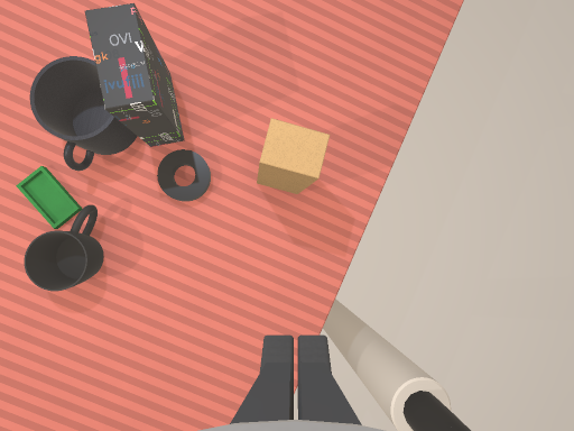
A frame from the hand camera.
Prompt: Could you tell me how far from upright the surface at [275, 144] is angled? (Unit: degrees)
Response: 90

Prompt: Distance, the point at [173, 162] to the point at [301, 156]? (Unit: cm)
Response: 22.5

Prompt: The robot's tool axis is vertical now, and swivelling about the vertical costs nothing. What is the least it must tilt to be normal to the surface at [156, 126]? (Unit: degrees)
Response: 90

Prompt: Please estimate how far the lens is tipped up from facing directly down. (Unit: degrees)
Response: 6

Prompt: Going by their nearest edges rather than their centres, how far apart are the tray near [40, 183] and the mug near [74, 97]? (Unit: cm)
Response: 4.6

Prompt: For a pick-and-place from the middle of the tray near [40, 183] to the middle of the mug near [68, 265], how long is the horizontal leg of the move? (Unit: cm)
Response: 9.0

